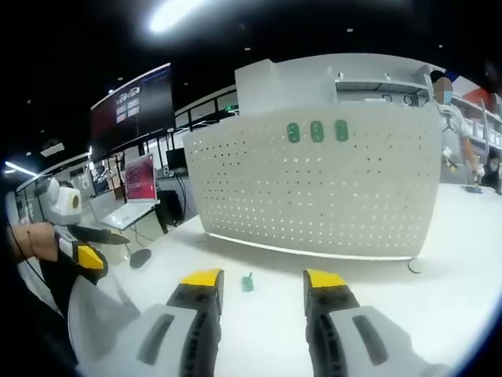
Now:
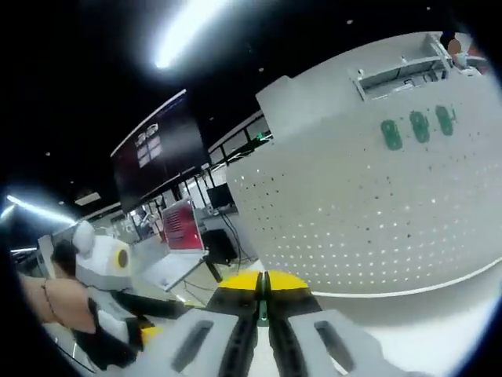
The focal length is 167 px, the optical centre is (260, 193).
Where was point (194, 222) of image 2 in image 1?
[153, 177]
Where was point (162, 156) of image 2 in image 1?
[138, 116]
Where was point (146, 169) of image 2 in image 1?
[121, 124]
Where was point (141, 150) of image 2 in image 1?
[120, 108]
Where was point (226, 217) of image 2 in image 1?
[180, 179]
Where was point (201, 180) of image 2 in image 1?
[164, 141]
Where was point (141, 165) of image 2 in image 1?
[118, 120]
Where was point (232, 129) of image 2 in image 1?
[203, 97]
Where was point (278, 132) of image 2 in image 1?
[246, 109]
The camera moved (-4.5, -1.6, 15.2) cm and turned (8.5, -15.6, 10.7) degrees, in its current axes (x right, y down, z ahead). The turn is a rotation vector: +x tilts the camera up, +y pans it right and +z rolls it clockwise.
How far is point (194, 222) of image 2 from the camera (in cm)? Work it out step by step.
Match in image 1: (153, 177)
Lens distortion: too large to triangulate
Depth by eye: about 64.1 cm
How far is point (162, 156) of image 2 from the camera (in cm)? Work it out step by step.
Match in image 1: (138, 116)
Lens distortion: too large to triangulate
Depth by eye: about 57.7 cm
